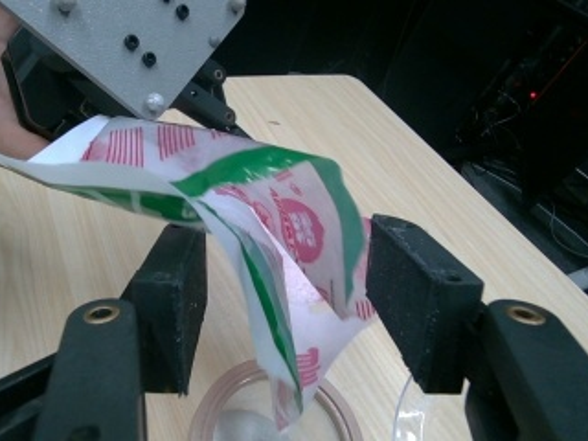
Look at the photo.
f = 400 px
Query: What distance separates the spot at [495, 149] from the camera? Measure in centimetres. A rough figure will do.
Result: 186 cm
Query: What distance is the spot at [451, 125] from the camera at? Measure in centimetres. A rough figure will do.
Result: 156 cm
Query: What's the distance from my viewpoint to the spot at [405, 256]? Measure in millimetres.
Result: 84 mm
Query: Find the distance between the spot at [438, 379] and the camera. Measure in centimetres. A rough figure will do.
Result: 8 cm
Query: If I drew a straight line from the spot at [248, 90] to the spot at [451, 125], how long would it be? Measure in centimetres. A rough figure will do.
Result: 122 cm
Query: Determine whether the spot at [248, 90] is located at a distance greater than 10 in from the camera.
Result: yes
